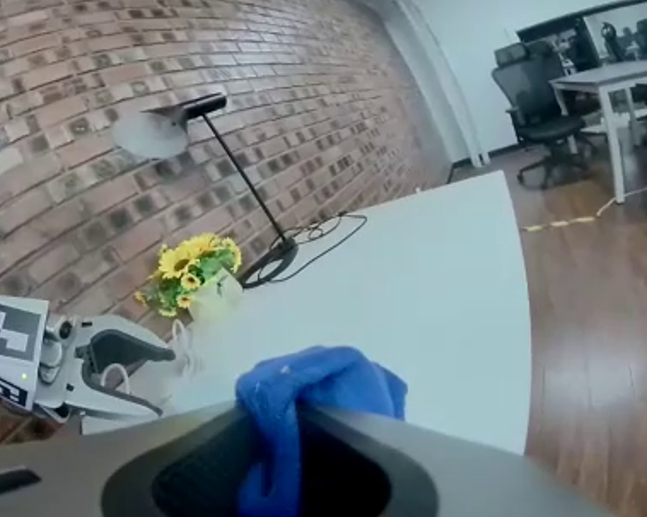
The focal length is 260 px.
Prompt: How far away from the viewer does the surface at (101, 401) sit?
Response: It's 159 millimetres away.

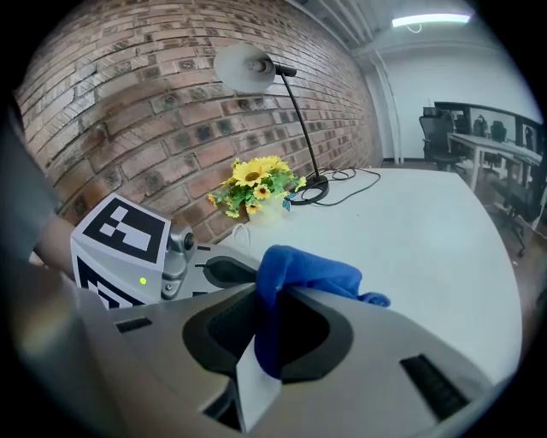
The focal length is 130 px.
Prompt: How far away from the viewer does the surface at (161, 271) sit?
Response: It's 62 millimetres away.

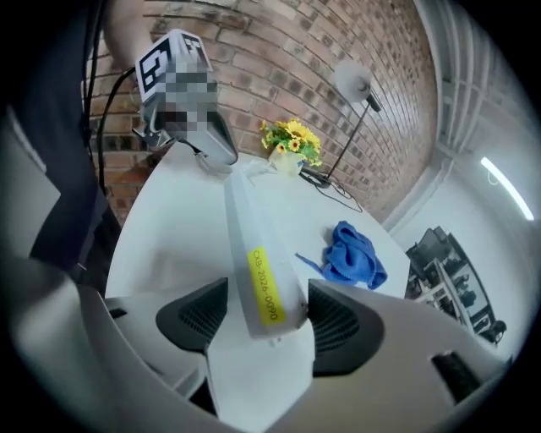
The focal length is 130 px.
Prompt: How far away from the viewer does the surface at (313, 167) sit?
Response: It's 608 millimetres away.

